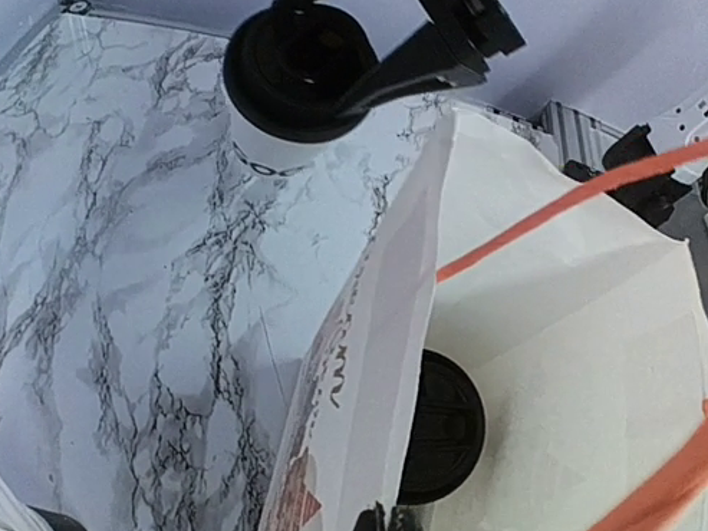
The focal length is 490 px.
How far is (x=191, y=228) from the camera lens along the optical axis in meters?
0.420

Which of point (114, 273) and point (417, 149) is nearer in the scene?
point (114, 273)

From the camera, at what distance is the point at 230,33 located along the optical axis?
1.891 ft

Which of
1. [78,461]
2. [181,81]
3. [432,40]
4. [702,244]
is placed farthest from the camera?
[702,244]

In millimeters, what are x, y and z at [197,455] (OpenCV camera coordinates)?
(-119, 142, 333)

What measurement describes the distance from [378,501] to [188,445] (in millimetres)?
292

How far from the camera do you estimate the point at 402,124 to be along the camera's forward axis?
0.533 metres

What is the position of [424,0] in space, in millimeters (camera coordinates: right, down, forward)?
(28, -109, 178)

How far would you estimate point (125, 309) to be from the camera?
1.225 ft

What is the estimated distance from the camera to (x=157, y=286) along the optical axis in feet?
1.273

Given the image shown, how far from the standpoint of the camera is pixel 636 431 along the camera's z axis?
6.71 inches

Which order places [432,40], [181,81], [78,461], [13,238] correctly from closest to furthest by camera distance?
[432,40] < [78,461] < [13,238] < [181,81]

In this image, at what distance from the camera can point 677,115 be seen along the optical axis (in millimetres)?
358

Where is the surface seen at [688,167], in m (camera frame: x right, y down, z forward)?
(0.298, -0.091, 0.356)

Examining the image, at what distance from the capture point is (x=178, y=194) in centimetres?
43.3

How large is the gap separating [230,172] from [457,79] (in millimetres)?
300

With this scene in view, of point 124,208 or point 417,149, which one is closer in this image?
point 124,208

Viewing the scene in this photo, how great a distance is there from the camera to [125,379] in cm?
34.7

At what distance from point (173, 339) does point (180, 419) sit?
0.215ft

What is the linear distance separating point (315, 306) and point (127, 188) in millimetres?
213

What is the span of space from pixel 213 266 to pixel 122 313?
8.8cm

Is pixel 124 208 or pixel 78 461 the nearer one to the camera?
pixel 78 461

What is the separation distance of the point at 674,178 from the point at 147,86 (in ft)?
1.807
